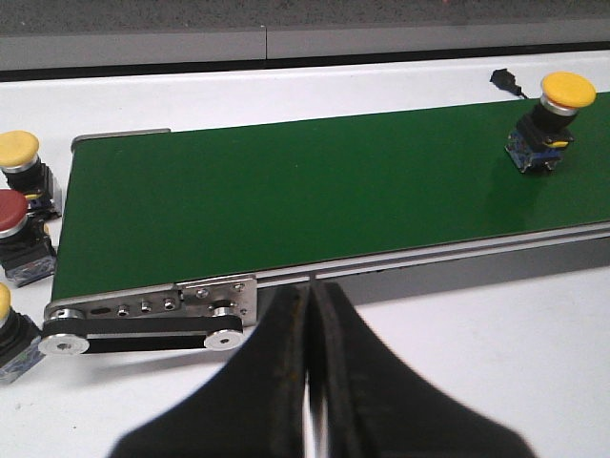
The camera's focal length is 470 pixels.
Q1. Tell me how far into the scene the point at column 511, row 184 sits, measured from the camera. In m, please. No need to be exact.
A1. Around 0.38 metres

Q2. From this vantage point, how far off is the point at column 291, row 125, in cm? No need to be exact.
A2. Around 41 centimetres

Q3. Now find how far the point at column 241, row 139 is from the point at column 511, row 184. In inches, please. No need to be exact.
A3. Around 9 inches

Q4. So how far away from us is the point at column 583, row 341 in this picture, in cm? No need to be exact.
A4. Around 37 centimetres

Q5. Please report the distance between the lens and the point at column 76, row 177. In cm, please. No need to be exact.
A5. Around 36 centimetres

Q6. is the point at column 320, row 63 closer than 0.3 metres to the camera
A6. No

